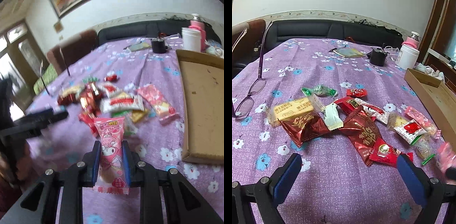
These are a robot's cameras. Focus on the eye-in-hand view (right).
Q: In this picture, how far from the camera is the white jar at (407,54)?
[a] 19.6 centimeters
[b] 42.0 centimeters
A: b
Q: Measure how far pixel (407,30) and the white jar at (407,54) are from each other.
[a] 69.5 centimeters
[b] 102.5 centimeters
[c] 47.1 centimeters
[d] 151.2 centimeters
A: d
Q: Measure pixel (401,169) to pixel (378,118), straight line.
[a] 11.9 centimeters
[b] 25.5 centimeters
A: a
